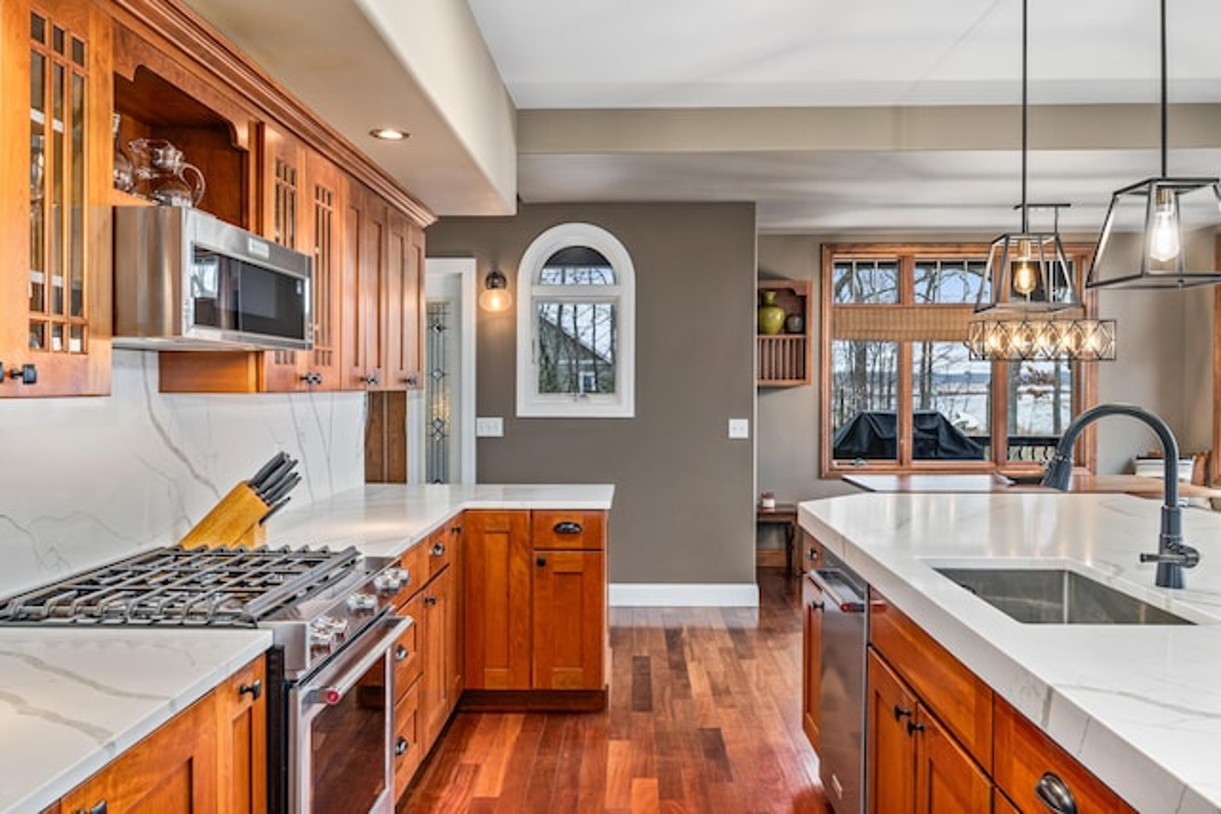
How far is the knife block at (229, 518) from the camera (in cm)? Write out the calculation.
Endpoints: (180, 546), (248, 481)
Actual size ≈ 26.9 cm
Apparent size = √((248 − 180)² + (546 − 481)²) = 94 px
Focal length ≈ 880 px
Distance = focal length × actual size / apparent size = 880 × 26.9 / 94 = 251.8 cm
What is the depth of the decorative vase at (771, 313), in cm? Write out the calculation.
Endpoints: (771, 290), (771, 335)
Actual size ≈ 31.5 cm
Apparent size = 335 − 290 = 45 px
Distance = focal length × actual size / apparent size = 880 × 31.5 / 45 = 616.0 cm
